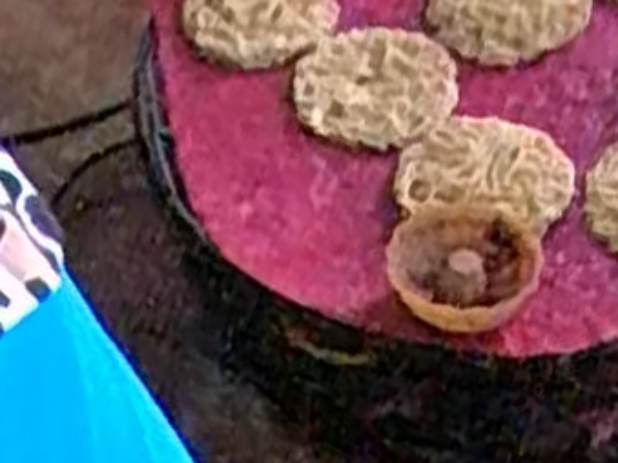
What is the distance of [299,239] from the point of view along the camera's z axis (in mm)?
612

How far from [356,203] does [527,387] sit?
11.2 cm

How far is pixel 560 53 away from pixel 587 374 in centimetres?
15.9

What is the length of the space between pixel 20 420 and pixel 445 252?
0.381 metres

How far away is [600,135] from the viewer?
0.648 metres

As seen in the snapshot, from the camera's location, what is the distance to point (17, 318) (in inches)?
8.57

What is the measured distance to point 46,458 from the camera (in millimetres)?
216

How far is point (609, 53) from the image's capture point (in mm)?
671

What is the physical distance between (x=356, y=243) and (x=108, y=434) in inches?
14.63

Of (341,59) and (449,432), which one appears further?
(341,59)

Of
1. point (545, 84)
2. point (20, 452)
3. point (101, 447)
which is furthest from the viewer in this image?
point (545, 84)

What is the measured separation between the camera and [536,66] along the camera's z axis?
2.191ft

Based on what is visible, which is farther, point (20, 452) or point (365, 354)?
point (365, 354)

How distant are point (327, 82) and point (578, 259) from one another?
152 mm

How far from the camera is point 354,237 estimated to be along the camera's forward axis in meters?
0.606

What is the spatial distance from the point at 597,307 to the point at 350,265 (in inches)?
4.05

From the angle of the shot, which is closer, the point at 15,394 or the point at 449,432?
the point at 15,394

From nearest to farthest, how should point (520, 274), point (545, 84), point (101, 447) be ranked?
point (101, 447)
point (520, 274)
point (545, 84)

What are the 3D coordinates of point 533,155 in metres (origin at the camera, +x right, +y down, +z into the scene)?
(0.098, -0.033, 0.624)

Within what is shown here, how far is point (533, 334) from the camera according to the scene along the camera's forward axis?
57.2cm

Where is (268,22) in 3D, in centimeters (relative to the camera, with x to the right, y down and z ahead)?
(-1.9, -10.0, 69.9)

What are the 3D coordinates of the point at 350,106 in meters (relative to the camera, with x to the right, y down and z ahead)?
(0.019, -0.057, 0.660)

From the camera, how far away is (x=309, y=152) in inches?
25.51
